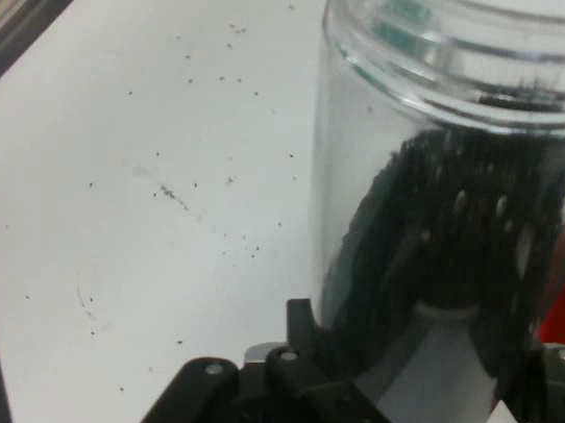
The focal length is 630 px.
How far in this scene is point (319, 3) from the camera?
48.3 cm

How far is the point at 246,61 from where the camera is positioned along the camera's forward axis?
1.663 feet

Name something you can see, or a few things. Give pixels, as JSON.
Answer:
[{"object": "jar", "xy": [458, 176]}]

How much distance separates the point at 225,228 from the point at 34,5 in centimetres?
50.6

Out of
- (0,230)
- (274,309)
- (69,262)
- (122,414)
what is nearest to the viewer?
(274,309)

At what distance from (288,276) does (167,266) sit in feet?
0.360

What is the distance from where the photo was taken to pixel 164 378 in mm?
456

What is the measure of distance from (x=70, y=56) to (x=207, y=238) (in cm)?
28.0

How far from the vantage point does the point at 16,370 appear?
540 mm

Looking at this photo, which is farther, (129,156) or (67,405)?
(129,156)

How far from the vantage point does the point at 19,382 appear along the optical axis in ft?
1.749

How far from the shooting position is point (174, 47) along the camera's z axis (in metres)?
0.557

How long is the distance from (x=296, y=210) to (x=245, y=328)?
0.292 feet

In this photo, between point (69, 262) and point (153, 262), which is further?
point (69, 262)

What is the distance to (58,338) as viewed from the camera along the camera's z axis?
0.526 m

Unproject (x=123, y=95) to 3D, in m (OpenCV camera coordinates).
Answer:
(-0.143, -0.105, 0.574)

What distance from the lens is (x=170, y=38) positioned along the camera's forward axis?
563mm

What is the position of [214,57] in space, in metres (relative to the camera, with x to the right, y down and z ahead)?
(-0.057, -0.128, 0.527)
